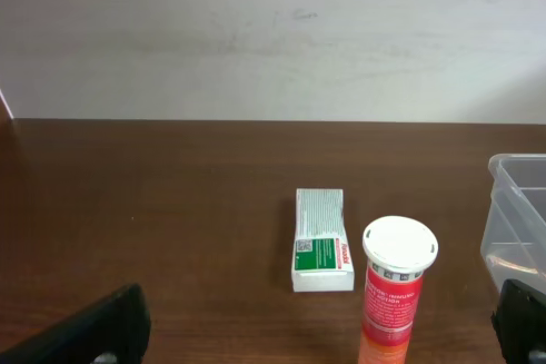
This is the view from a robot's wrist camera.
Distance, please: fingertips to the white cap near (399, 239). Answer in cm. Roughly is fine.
Roughly 8 cm

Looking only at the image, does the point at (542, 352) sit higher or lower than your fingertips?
Lower

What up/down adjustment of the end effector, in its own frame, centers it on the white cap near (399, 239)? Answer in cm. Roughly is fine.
Down 3 cm

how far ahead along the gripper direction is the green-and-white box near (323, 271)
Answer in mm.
Roughly 158 mm

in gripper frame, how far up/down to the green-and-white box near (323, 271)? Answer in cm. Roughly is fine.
Down 13 cm

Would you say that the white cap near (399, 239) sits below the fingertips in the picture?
No

